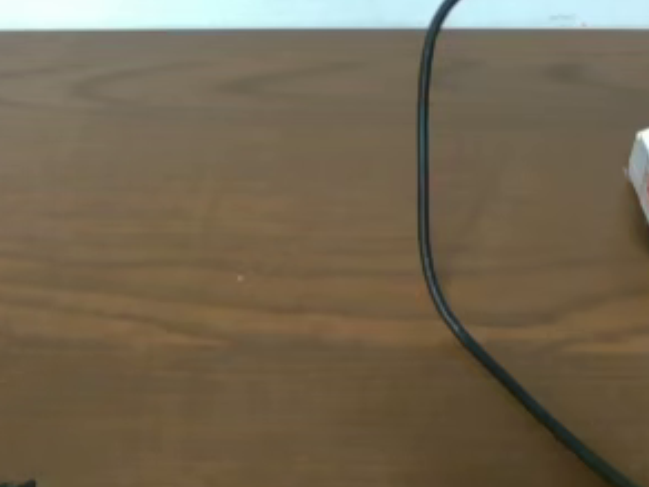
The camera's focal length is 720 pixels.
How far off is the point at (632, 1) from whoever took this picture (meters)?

The point at (632, 1) sits 0.548 m from the camera.

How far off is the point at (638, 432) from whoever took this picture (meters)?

The point at (638, 432) sits 0.251 m from the camera.

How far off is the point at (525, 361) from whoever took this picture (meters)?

The point at (525, 361) sits 0.283 m from the camera.

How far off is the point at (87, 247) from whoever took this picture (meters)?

The point at (87, 247) sits 0.366 m from the camera.

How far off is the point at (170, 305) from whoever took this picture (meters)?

The point at (170, 305) sits 0.327 m from the camera.

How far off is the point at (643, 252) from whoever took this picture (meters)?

The point at (643, 252) sits 0.332 m from the camera.

